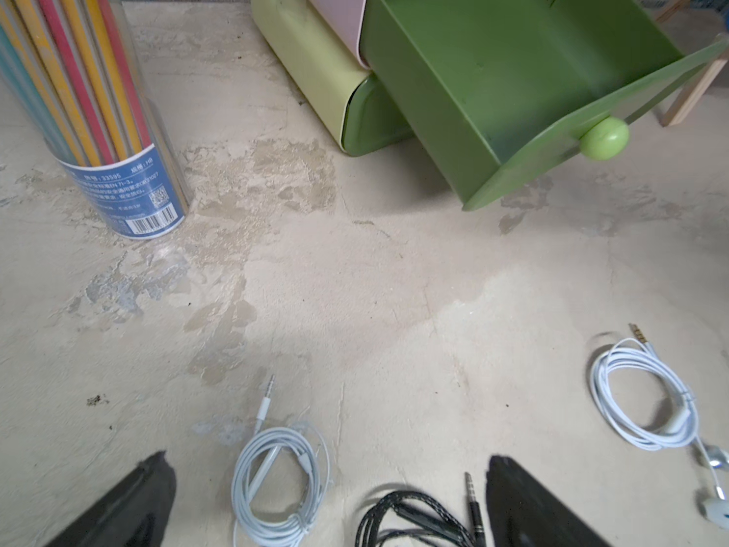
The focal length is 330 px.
Query: sideways + vertical offset from gripper axis to the pencil tub near (55,47)
Use m.
Result: left 0.118, then up 0.110
Query: How far should the end effector advance along its axis to be level with the pencil tub near (55,47)? Use m.
Result: 0.105
